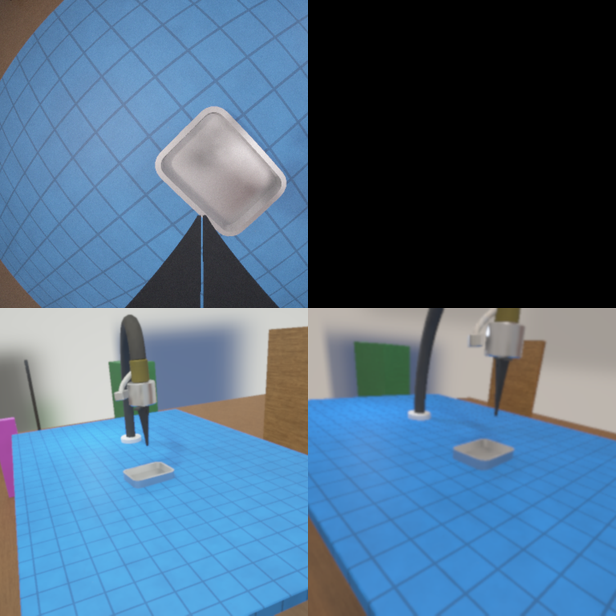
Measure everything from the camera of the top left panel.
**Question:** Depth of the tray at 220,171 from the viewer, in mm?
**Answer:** 251 mm.

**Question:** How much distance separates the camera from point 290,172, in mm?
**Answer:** 231 mm.

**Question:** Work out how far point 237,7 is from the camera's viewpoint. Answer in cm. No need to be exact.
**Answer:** 22 cm.

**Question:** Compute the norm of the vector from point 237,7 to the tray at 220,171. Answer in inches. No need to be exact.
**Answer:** 9 in.

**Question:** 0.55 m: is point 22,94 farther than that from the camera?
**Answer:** No.

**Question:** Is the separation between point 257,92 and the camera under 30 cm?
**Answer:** Yes.

